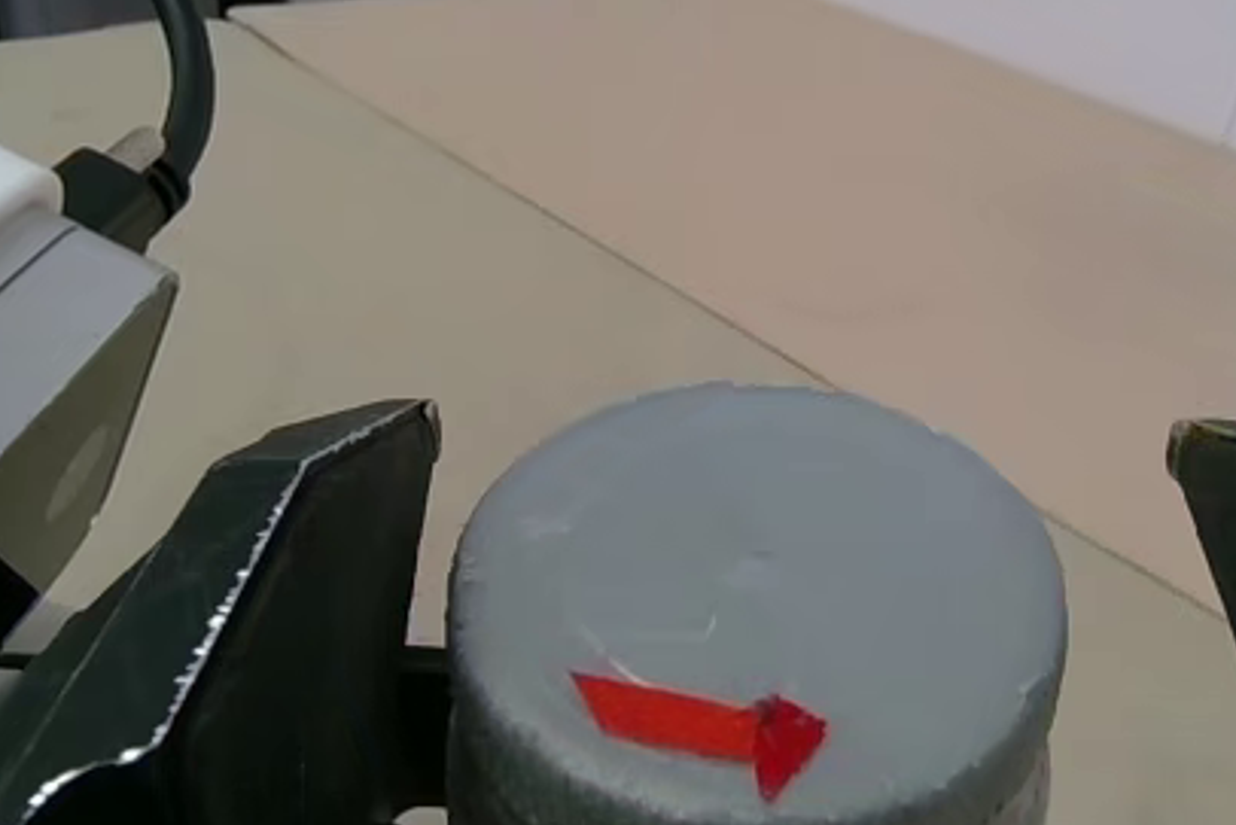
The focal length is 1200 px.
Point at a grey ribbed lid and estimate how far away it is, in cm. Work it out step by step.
Location: (759, 573)
Edges: (452, 646), (1063, 646)
Apparent span = 1063 - 452 = 611 px
Physical span ≈ 4.0 cm
Depth = focal length * physical span / apparent span = 1200 * 4.0 / 611 = 7.9 cm
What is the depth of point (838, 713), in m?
0.073
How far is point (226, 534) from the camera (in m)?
0.072
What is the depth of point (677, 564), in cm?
8.2
